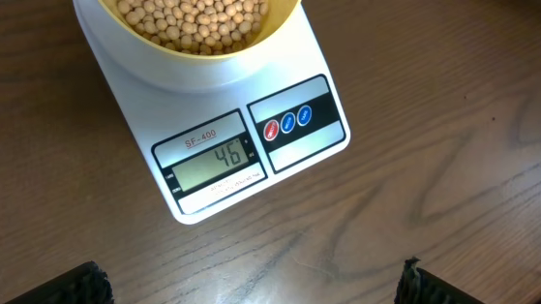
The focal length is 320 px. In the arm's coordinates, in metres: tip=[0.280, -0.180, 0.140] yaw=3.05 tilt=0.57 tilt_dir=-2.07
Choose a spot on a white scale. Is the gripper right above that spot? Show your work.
White scale: pixel (229, 138)
Going straight down, the gripper lands at: (205, 230)
Error right in the image ≈ 0.014 m
Error up in the image ≈ 0.067 m
Image right, in the arm's axes = (cos(yaw), sin(yaw)) = (cos(3.05), sin(3.05)) = (-0.996, 0.091)
Image up, in the arm's axes = (-sin(yaw), cos(yaw)) = (-0.091, -0.996)
Move = error right · image right + error up · image up = 0.014 · (-0.996, 0.091) + 0.067 · (-0.091, -0.996) = (-0.020, -0.065) m
New position = tip + move = (0.280, -0.180) + (-0.020, -0.065) = (0.260, -0.245) m
Length of the move = √((-0.020)² + (-0.065)²) = 0.068 m
Lined up (within 0.02 m)? 0.068 ≥ 0.02, so no
